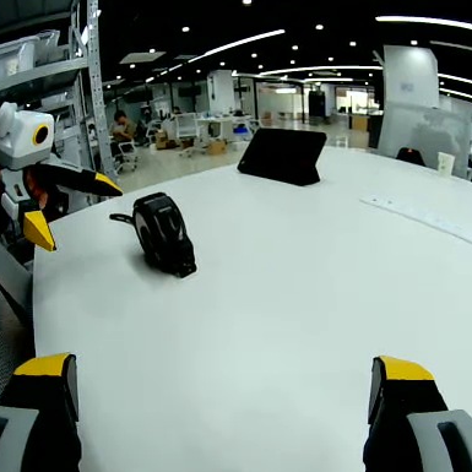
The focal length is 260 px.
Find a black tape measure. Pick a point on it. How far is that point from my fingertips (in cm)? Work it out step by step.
Where the fingertips would meet: at (233, 348), depth ≈ 12.5 cm
Black tape measure: at (157, 220), depth ≈ 29.0 cm
Ahead = object depth − fingertip depth = 29.0 − 12.5 = 16.5 cm
Right of the fingertips ≈ -8.2 cm
Down from the fingertips ≈ -7.4 cm
Total distance = √(ahead² + right² + down²) = √(16.5² + (-8.2)² + (-7.4)²) = 19.9 cm
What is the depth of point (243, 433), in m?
0.135
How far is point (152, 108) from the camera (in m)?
5.048
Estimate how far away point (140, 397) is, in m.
0.161
